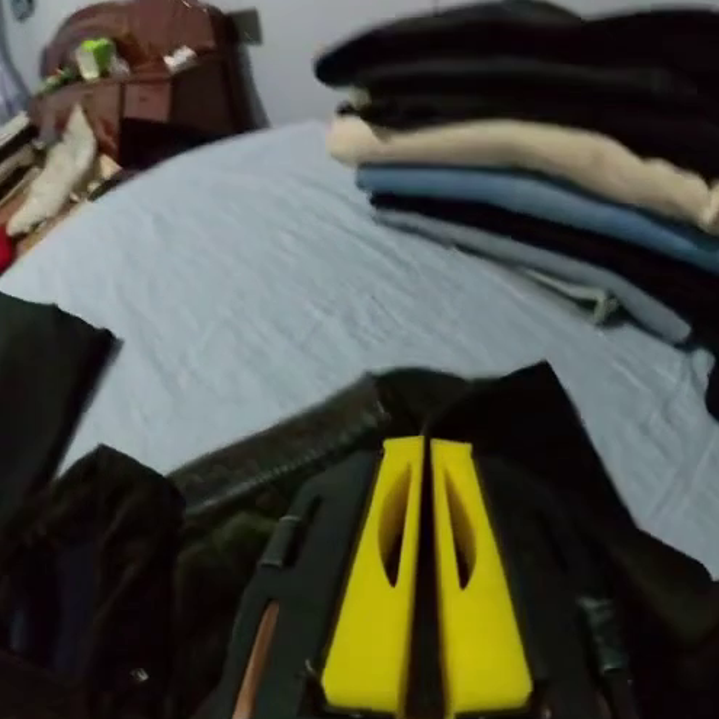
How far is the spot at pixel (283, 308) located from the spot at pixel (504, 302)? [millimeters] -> 167 millimetres
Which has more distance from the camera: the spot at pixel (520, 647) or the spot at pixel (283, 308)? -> the spot at pixel (283, 308)
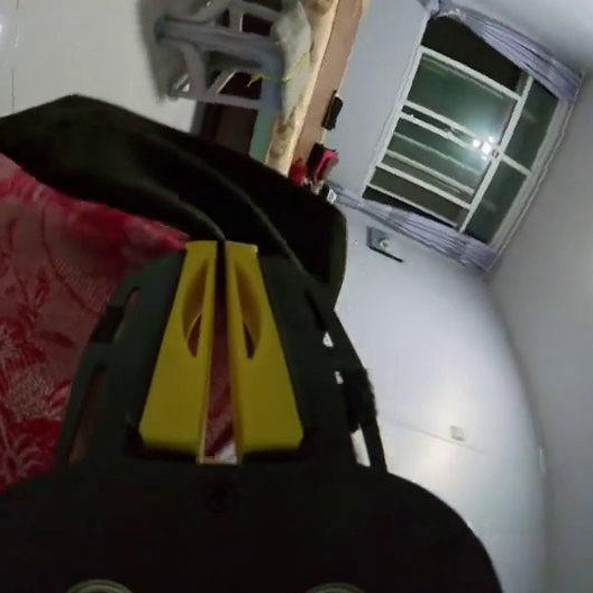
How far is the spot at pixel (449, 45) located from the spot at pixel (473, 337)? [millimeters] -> 2781 millimetres
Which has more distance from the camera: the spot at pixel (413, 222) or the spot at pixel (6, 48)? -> the spot at pixel (413, 222)
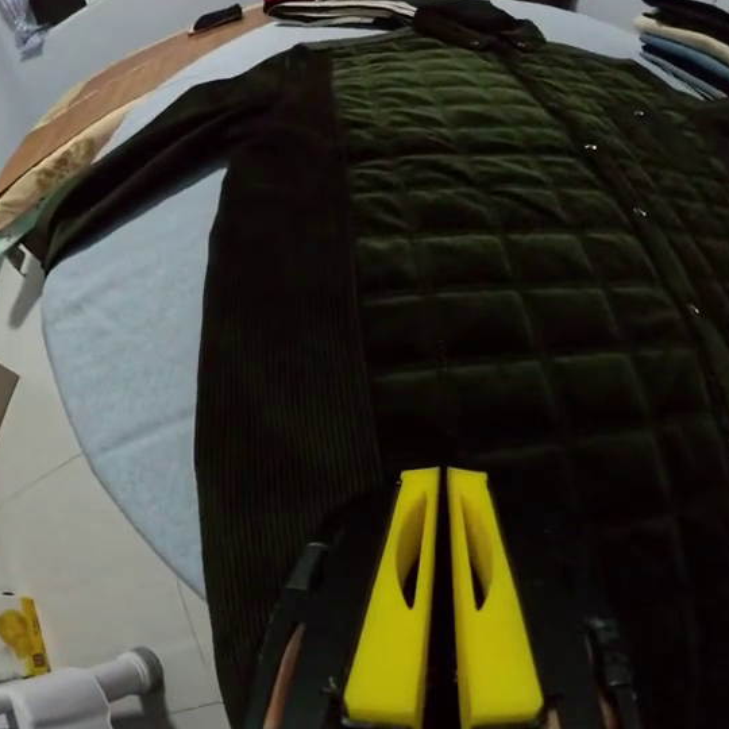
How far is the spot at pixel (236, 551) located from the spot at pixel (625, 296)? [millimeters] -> 246 millimetres
